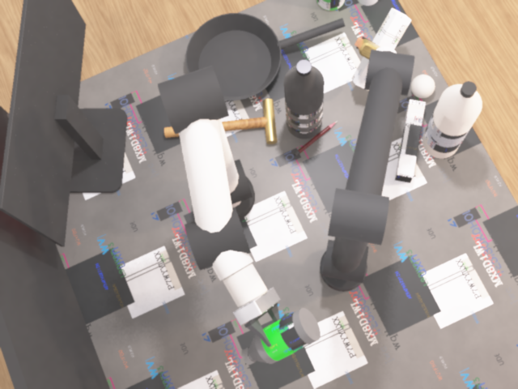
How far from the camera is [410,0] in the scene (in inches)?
103.06

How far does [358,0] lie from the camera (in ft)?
6.02

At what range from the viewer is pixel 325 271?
153.4 centimetres

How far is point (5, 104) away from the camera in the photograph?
2.61m

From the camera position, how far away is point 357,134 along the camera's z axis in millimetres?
1739

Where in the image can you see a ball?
[422, 86]

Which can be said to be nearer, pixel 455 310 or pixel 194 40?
pixel 455 310

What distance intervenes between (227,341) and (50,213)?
19.32 inches

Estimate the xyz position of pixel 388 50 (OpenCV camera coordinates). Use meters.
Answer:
(0.276, -0.307, 1.515)

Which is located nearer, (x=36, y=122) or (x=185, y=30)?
(x=36, y=122)

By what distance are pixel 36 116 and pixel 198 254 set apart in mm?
435

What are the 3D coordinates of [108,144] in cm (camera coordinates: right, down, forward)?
(-37.3, -12.4, 176.2)

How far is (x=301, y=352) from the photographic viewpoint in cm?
160.7

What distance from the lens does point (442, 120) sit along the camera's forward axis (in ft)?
4.98

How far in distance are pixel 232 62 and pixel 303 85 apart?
1.220ft

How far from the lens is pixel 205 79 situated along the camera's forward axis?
119.8 centimetres

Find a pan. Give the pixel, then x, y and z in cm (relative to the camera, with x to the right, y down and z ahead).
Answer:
(243,52), at (-4.0, -36.3, 181.4)

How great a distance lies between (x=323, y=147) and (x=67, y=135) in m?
0.60

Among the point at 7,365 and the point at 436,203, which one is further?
the point at 436,203
